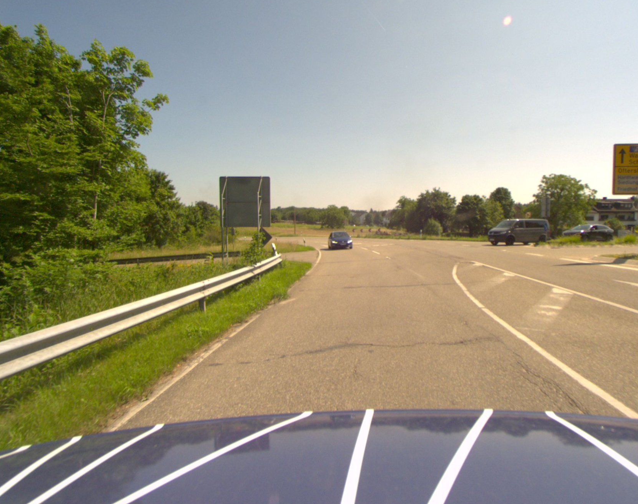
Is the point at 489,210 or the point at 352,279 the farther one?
the point at 489,210

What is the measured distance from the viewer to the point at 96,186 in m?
12.2

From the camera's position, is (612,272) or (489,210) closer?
(612,272)

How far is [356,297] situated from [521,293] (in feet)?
12.9

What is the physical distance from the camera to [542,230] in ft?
78.1

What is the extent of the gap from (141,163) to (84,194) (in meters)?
2.58

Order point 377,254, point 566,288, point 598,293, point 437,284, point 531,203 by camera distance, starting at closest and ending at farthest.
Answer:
1. point 598,293
2. point 566,288
3. point 437,284
4. point 377,254
5. point 531,203

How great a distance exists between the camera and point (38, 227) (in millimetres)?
10764

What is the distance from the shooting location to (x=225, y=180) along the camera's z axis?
47.2ft

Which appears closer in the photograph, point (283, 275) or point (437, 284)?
point (437, 284)

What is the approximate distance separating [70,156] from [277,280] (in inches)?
258

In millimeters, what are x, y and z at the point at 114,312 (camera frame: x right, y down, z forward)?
(-2982, 883, 5815)

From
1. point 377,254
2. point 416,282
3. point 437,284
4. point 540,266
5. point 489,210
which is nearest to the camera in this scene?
point 437,284

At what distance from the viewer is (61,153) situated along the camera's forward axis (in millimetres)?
10312

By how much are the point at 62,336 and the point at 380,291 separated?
627cm

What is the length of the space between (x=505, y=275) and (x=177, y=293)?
913 centimetres

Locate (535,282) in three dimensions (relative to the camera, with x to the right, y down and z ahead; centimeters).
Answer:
(594, 84, 886)

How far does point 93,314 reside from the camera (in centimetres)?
577

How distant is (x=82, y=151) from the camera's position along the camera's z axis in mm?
12272

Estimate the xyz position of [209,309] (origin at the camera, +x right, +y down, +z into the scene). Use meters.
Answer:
(-2.16, 1.16, 7.68)

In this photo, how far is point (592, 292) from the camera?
720 centimetres

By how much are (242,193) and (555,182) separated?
5499 centimetres

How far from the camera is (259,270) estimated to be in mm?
10377
